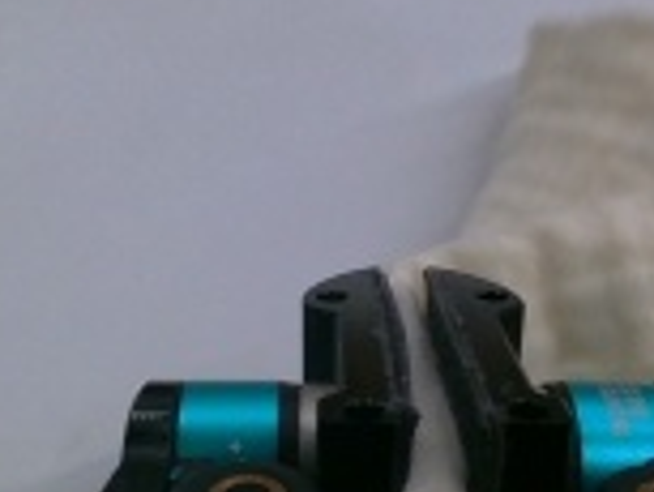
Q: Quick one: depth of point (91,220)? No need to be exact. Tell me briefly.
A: Close to 19 centimetres.
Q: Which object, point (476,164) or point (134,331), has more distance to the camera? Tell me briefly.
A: The farther one is point (476,164).
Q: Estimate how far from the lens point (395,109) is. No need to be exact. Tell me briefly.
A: Close to 23 centimetres.
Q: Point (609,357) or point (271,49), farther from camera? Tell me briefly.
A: That would be point (271,49).
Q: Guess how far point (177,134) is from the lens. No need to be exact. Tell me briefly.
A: Roughly 21 centimetres from the viewpoint.
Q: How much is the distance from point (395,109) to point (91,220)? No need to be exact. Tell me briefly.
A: About 8 centimetres, straight-line.
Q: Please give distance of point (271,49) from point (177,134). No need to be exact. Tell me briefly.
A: Somewhere around 4 centimetres.
